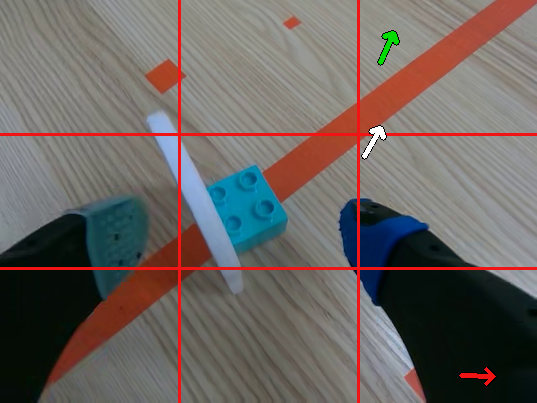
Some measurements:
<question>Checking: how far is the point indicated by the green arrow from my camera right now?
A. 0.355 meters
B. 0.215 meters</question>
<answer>B. 0.215 meters</answer>
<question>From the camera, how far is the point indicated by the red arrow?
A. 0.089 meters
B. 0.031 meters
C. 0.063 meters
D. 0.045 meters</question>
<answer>C. 0.063 meters</answer>
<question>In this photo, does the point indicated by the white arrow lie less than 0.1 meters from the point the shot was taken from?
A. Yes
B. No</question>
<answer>B. No</answer>
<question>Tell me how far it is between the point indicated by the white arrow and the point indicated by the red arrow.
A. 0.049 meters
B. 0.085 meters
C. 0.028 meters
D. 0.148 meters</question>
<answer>D. 0.148 meters</answer>
